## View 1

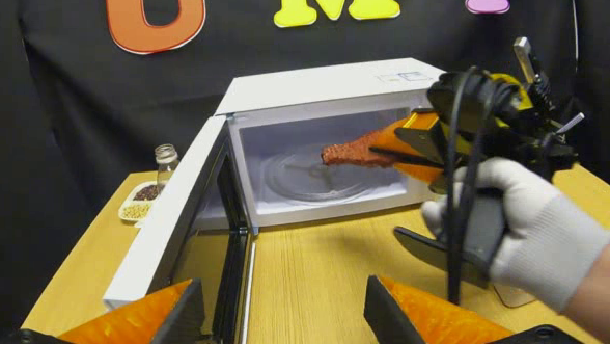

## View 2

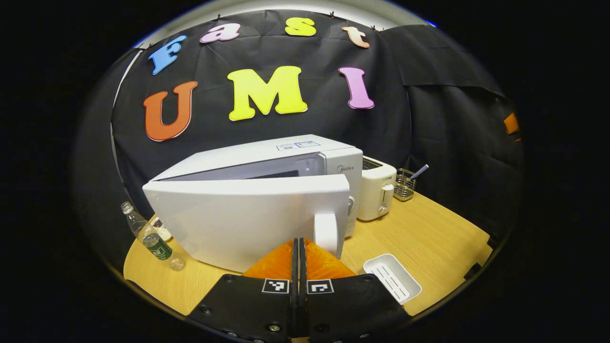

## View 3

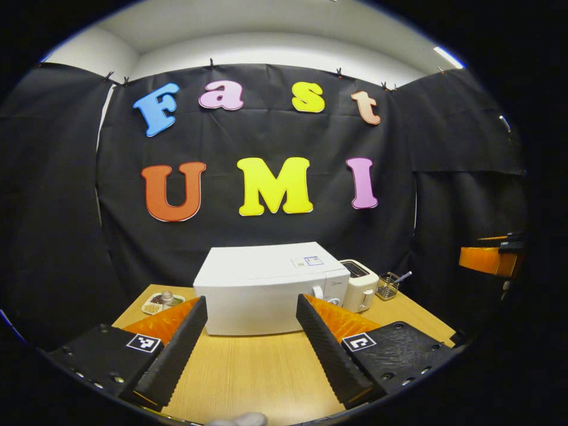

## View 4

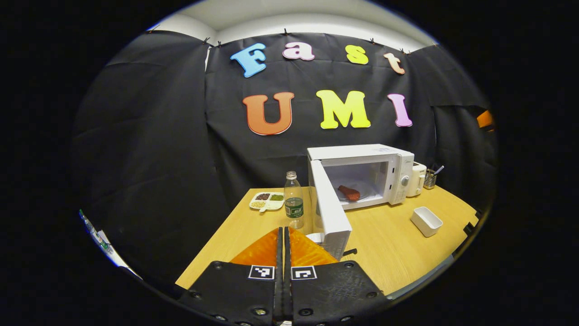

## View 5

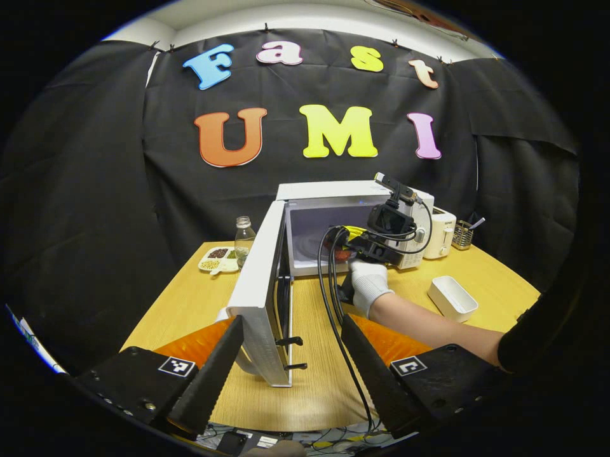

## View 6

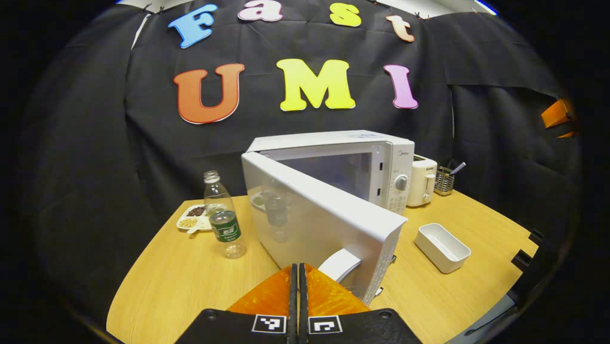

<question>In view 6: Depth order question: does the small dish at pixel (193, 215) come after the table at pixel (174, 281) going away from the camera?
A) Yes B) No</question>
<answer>A</answer>
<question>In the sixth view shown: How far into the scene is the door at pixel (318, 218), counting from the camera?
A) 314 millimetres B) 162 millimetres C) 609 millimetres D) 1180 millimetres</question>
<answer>B</answer>
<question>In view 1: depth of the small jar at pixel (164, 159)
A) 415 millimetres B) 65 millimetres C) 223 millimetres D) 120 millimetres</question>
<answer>A</answer>
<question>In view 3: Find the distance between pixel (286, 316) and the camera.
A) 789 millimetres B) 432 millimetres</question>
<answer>B</answer>
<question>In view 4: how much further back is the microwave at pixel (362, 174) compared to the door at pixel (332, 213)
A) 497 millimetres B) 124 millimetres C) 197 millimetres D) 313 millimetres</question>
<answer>A</answer>
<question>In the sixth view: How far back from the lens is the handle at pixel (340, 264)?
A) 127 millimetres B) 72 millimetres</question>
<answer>A</answer>
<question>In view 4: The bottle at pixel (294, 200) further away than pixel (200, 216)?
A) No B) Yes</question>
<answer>A</answer>
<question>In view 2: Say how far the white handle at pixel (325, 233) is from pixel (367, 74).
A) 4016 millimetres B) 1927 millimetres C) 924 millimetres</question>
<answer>C</answer>
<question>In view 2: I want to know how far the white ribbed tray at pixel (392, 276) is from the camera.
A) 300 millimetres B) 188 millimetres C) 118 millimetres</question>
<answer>B</answer>
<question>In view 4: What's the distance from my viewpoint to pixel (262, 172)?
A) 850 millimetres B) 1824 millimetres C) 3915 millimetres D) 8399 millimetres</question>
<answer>A</answer>
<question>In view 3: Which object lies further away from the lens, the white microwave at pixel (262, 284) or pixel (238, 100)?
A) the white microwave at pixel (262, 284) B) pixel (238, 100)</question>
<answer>B</answer>
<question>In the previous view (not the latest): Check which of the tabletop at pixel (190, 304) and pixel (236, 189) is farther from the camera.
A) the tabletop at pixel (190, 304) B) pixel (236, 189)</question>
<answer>B</answer>
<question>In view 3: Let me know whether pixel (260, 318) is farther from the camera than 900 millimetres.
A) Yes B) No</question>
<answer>B</answer>
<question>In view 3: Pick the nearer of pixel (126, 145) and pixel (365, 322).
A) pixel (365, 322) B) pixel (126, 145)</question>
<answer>A</answer>
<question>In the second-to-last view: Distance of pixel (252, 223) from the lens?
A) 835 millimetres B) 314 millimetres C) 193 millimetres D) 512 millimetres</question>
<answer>A</answer>
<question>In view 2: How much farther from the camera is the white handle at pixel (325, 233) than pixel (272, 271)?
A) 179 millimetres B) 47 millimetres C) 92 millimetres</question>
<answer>B</answer>
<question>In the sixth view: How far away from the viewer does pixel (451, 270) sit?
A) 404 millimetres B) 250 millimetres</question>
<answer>B</answer>
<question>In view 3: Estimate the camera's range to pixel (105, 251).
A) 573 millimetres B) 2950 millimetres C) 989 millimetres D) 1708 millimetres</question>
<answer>A</answer>
